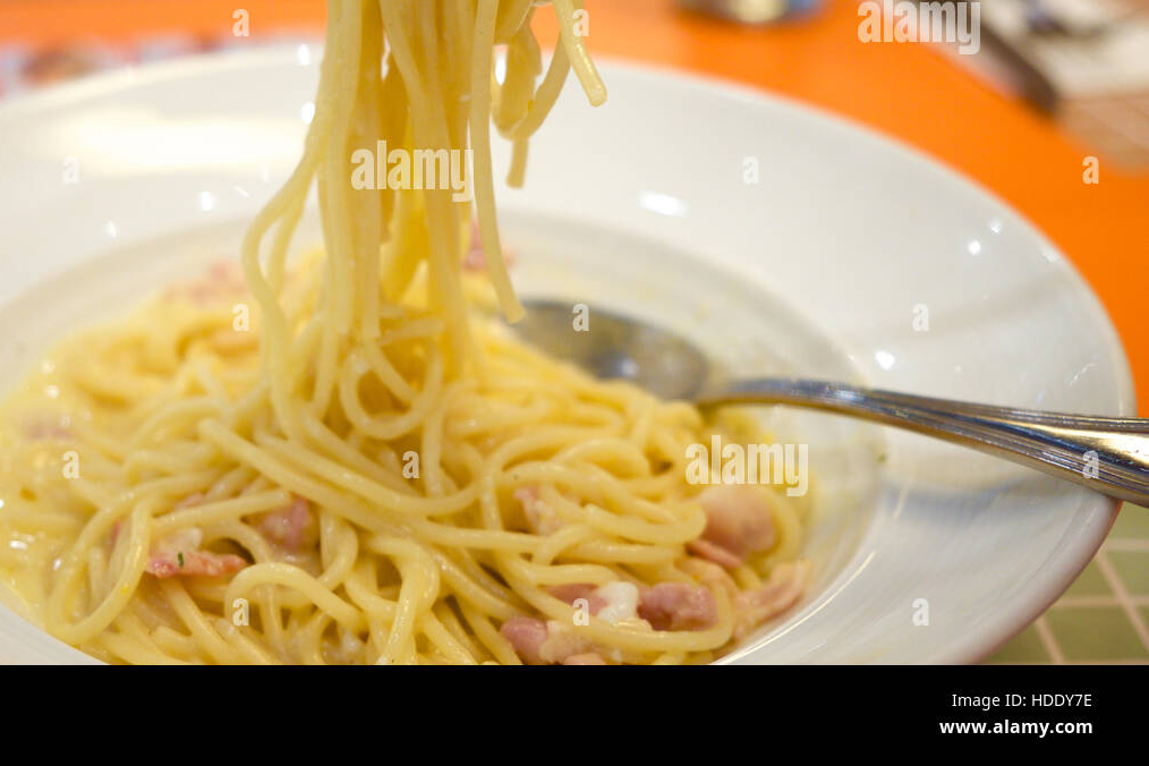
How far does the spaghetti seen at (382, 373) lie from the point of view of this shot?
1: 18.7 centimetres
2: 4.6 centimetres
3: 37.8 centimetres
4: 9.2 centimetres
3
Order the diced ham seen at (189, 559) and point (674, 219) by distance to the camera: which is closest?
1: the diced ham seen at (189, 559)
2: point (674, 219)
1
Judging from the image, how far is the spaghetti seen at (382, 373) from point (915, 253)?
1: 55.8 centimetres
2: 25.6 centimetres
3: 122.0 centimetres
4: 11.7 centimetres
4
From where this photo was taken, how far away is point (511, 542)?
1: 70.2 centimetres
2: 36.5 centimetres
2
